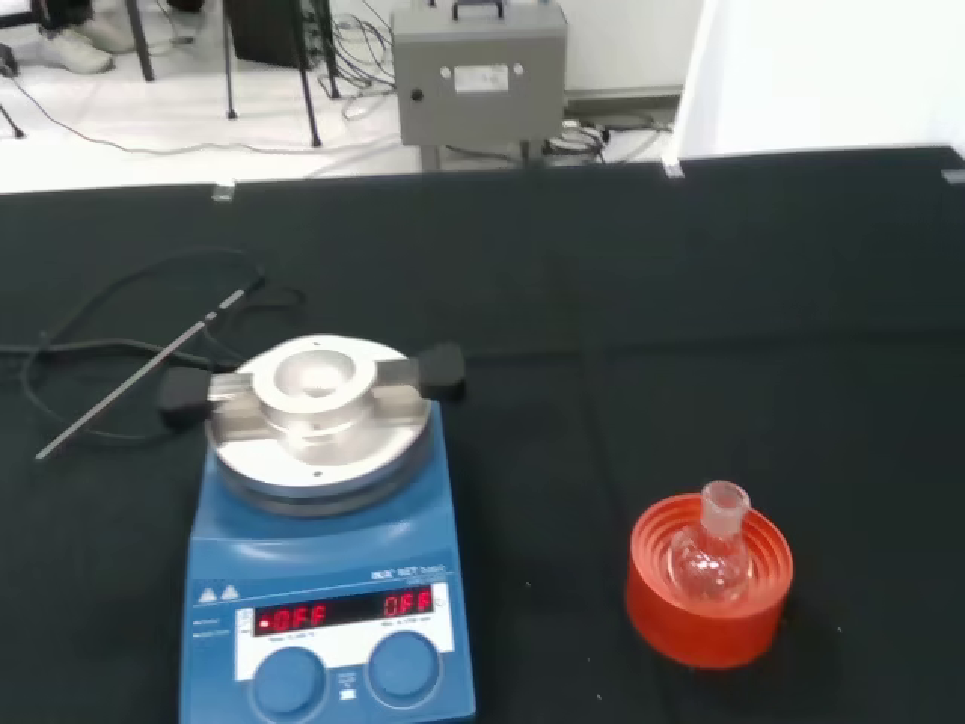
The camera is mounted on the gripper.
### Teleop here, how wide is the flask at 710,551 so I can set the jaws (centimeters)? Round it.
around 4 centimeters

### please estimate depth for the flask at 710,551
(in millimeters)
around 543 millimeters

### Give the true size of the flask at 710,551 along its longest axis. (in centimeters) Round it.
around 7 centimeters

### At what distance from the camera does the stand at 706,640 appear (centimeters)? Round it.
around 53 centimeters

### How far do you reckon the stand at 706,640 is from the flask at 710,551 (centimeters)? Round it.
around 5 centimeters

